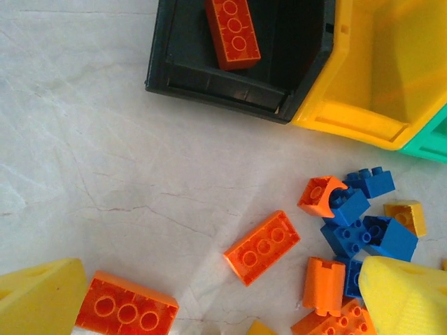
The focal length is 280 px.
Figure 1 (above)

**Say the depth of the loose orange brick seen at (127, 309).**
18.7 cm.

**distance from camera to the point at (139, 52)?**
22.8 cm.

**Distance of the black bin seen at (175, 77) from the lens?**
19.7 cm.

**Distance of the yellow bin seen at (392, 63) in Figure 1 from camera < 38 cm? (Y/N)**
Y.

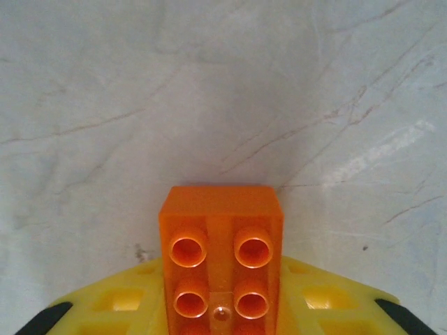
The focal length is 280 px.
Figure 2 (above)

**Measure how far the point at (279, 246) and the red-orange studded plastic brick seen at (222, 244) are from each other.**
1.5 cm.

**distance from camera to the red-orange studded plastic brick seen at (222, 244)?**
7.2 cm.

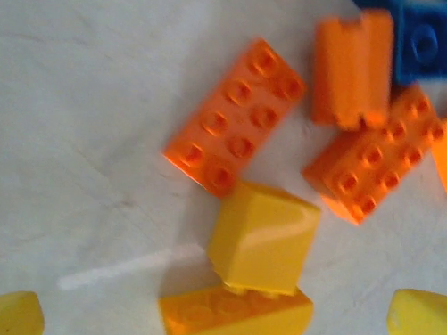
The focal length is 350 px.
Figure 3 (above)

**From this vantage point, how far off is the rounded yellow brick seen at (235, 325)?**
14.0 cm.

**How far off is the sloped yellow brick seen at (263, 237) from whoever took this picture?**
13.6 cm.

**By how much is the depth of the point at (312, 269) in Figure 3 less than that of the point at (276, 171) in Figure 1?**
7.3 cm.

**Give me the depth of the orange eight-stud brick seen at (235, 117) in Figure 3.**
14.6 cm.

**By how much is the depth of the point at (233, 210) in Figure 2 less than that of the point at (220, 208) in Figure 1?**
16.5 cm.

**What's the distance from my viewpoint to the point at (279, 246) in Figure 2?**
7.1 cm.

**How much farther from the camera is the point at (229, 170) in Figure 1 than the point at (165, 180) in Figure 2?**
15.3 cm.

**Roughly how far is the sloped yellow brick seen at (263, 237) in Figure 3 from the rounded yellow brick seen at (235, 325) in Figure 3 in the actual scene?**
3.9 cm.

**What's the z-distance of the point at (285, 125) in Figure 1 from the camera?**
26.6 cm.

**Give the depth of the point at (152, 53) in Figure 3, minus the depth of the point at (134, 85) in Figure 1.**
-8.1 cm.

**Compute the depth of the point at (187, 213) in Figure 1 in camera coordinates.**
22.6 cm.

